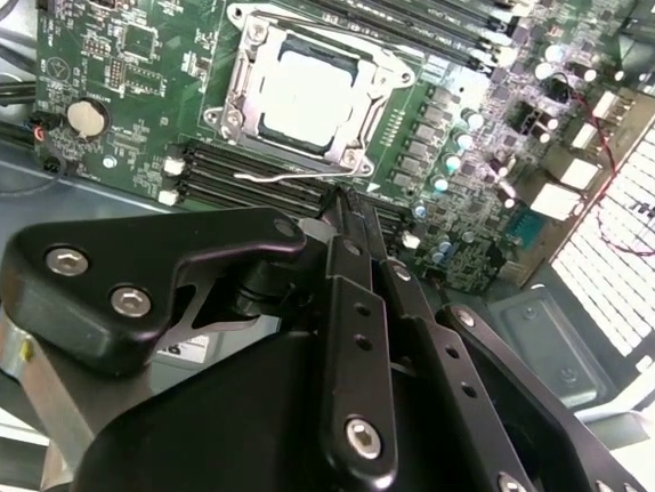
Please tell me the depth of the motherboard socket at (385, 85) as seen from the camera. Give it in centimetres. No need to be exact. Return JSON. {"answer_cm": 24}
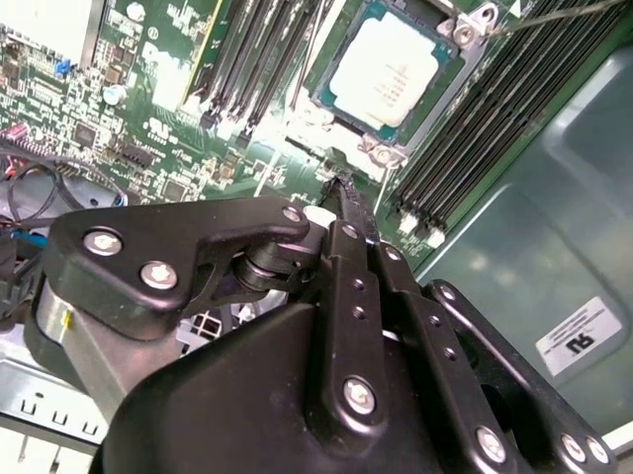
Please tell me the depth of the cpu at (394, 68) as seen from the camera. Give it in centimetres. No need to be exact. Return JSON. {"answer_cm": 19}
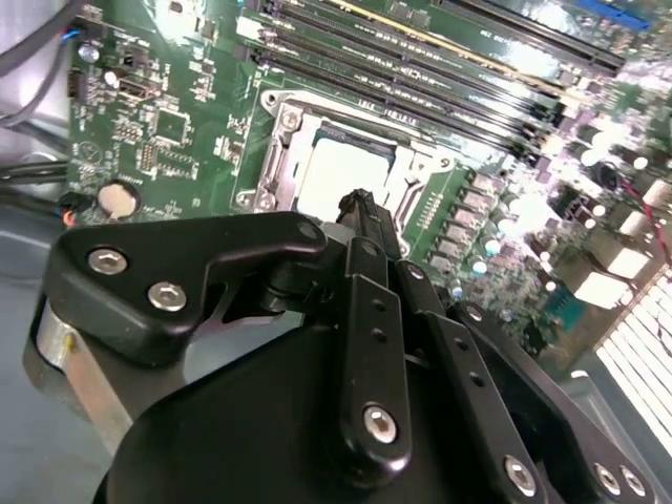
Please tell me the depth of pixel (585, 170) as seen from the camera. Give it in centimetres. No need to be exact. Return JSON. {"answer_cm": 22}
